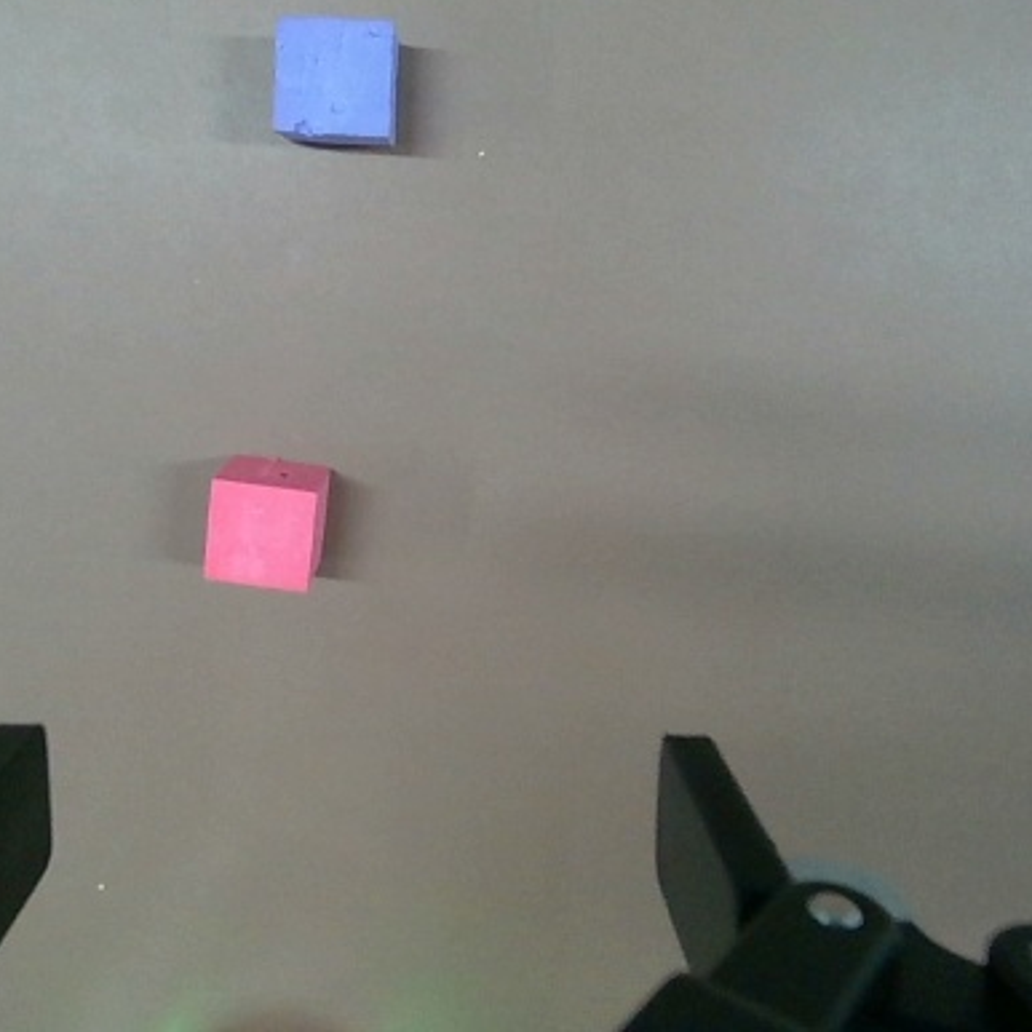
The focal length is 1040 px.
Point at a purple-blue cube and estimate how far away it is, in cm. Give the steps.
Pixel: (338, 68)
Opposite edges: (334, 142), (338, 16)
Apparent size = sqrt((338 - 334)^2 + (142 - 16)^2) = 126 px
True size: about 6.4 cm
Depth = focal length * true size / apparent size = 1040 * 6.4 / 126 = 52.8 cm
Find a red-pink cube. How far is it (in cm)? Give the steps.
Pixel: (266, 498)
Opposite edges: (210, 515), (322, 530)
Apparent size = sqrt((322 - 210)^2 + (530 - 515)^2) = 113 px
True size: about 6.2 cm
Depth = focal length * true size / apparent size = 1040 * 6.2 / 113 = 57.1 cm
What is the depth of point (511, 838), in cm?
66.6
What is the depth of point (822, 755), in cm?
65.1
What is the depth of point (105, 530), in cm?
64.0
